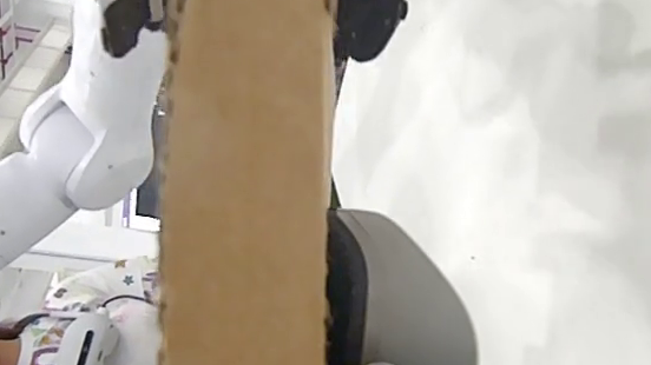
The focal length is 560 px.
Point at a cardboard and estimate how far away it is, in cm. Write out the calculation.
Position in the image: (249, 21)
Endpoints: (163, 204), (326, 208)
Span in pixels = sqrt((326 - 163)^2 + (208 - 204)^2) = 163 px
Actual span ≈ 2.1 cm
Depth = focal length * actual span / span in pixels = 560 * 2.1 / 163 = 7.2 cm
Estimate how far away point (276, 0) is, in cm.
7.5
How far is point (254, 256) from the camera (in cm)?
6.8
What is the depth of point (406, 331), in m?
0.10
